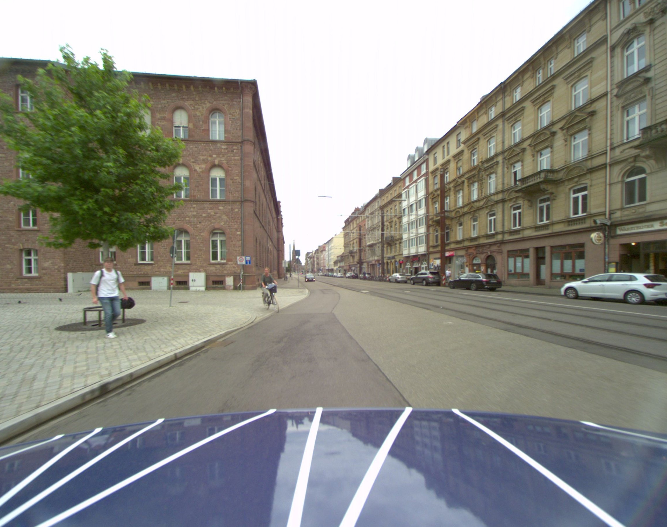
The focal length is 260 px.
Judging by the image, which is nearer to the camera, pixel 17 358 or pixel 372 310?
pixel 17 358

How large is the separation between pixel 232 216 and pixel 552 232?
24.8 m

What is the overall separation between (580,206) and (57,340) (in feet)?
92.3

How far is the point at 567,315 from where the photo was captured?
9.48m

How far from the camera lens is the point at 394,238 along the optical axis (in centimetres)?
5220

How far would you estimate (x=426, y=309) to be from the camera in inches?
425

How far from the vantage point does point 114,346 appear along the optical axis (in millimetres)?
5502

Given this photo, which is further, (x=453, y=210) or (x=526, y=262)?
(x=453, y=210)

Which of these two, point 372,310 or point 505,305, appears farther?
point 505,305

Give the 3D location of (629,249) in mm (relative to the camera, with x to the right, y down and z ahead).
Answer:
(18119, -781, 17317)

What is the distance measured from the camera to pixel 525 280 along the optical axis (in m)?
23.6

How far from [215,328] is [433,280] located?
86.7 ft

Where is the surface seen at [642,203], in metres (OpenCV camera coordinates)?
(17.73, -3.39, 16.43)

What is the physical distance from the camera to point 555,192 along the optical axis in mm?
21092

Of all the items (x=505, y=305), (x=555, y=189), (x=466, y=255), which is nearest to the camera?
(x=505, y=305)

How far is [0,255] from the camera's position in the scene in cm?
1614

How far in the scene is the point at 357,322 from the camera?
8331mm

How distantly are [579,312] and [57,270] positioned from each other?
28.2 meters

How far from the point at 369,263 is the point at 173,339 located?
65.5 m

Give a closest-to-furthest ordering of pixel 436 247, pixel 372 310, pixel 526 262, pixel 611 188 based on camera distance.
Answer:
pixel 372 310, pixel 611 188, pixel 526 262, pixel 436 247

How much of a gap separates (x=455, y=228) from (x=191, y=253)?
2974 centimetres

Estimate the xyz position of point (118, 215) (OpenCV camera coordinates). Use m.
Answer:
(-5.92, -1.30, 7.01)

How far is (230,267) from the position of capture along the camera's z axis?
21007 mm
